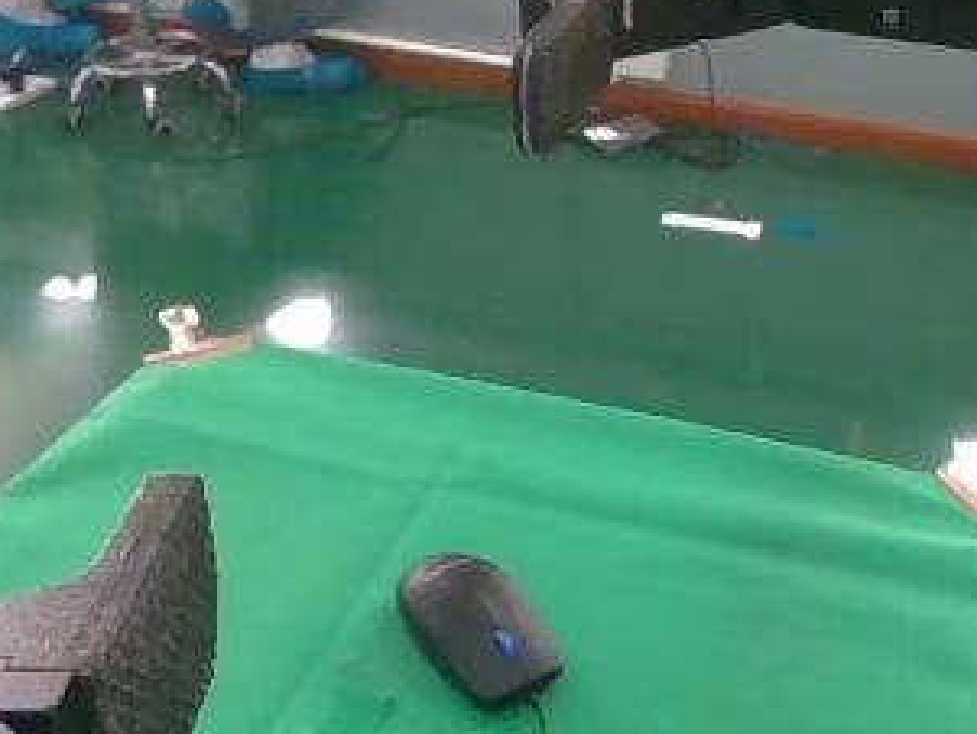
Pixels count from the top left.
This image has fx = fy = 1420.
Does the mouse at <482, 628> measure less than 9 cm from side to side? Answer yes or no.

yes

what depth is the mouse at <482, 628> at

The camera is separated from the mouse at <482, 628> by 723 mm.

